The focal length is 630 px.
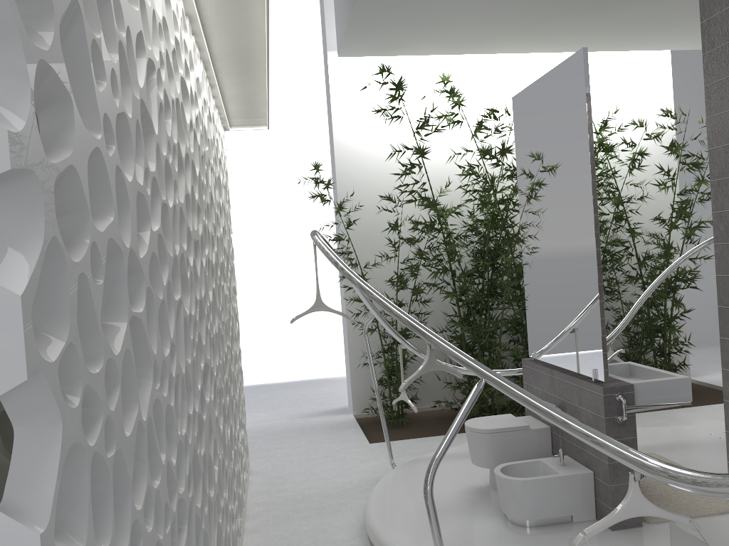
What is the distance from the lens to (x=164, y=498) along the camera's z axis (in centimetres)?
161

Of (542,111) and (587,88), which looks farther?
(542,111)

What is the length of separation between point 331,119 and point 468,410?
5579mm

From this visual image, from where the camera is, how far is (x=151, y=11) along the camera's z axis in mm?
1977

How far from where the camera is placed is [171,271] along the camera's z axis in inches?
78.7

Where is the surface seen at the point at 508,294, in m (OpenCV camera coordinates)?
(1.55, 0.23, 6.77)

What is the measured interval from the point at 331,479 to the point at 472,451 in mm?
1462

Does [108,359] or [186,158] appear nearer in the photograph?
[108,359]

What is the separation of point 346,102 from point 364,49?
118cm

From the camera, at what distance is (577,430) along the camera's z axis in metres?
2.21

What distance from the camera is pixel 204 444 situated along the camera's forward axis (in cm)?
254

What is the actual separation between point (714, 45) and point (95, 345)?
2.64 m

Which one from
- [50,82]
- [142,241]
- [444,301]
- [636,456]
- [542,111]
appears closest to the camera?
[50,82]

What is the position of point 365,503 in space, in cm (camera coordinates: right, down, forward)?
(1, 175, 478)

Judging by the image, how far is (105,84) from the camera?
1311 millimetres

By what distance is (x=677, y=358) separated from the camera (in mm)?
8262

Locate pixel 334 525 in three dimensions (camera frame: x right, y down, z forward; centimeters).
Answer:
(-21, 177, 442)

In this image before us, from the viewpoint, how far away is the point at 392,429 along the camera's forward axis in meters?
7.00

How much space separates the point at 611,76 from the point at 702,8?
5899 millimetres

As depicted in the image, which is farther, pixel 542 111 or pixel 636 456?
pixel 542 111

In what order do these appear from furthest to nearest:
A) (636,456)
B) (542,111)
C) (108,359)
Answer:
(542,111)
(636,456)
(108,359)

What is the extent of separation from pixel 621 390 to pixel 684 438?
2.15 meters

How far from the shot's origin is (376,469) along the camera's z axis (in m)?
5.55
